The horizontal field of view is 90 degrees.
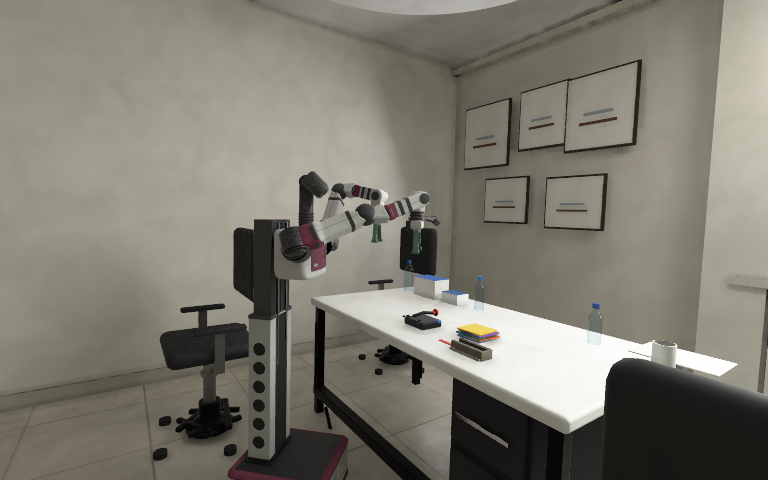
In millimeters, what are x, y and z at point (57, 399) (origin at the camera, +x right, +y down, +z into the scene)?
(-2184, 1067, 2565)

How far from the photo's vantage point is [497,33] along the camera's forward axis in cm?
353.3

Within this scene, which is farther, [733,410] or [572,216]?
[572,216]

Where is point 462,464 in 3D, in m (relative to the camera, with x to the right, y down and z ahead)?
(0.295, 0.845, 1.442)

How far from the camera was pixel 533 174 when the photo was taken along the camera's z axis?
3.617 m

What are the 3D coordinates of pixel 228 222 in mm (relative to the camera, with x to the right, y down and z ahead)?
(-1265, -142, 3119)

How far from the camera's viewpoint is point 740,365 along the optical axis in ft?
7.445

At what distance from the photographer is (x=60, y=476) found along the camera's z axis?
1.858 m

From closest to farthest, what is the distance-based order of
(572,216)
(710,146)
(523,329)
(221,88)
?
(523,329), (710,146), (221,88), (572,216)

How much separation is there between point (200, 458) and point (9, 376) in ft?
4.942

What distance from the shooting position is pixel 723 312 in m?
2.330

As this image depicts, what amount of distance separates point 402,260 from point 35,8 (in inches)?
122.41

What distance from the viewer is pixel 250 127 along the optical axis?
316.4 centimetres

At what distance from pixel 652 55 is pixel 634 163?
0.775 metres

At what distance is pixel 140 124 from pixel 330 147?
1.499 m

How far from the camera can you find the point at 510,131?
12.350 ft

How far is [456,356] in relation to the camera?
150.4 cm

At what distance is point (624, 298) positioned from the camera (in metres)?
2.975

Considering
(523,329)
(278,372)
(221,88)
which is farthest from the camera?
(221,88)

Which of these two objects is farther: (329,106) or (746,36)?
(329,106)

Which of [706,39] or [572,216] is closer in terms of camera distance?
[706,39]

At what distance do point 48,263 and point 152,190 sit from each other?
77.9cm

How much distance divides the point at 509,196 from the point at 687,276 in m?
1.558
